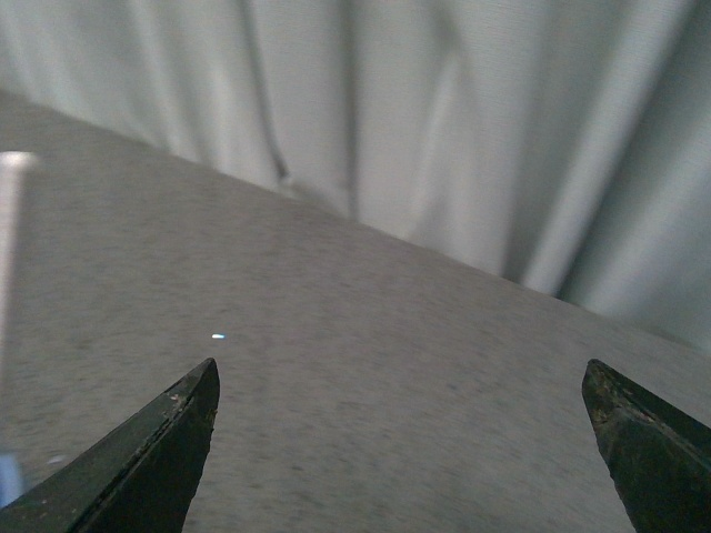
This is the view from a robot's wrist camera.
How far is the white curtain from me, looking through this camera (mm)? 402 mm
